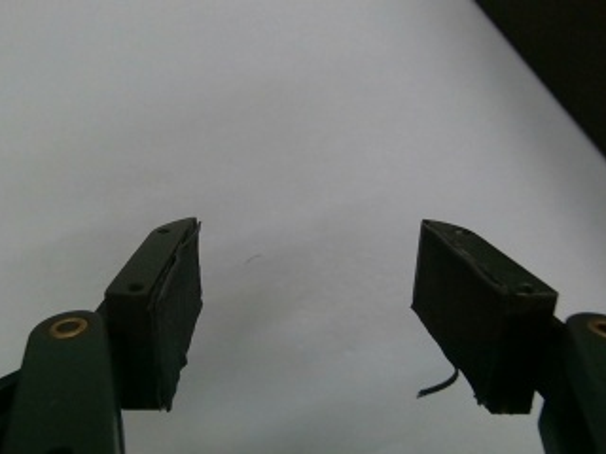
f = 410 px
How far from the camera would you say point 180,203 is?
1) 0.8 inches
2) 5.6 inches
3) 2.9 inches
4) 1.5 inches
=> 2)
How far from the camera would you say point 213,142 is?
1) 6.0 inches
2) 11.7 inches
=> 1)
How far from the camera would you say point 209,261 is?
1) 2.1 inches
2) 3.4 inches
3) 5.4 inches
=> 3)
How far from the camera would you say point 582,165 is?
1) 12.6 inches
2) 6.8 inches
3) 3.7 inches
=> 2)
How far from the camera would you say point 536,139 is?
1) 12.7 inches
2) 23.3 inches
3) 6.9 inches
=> 3)
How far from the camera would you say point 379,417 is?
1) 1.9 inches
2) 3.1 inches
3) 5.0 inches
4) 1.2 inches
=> 3)
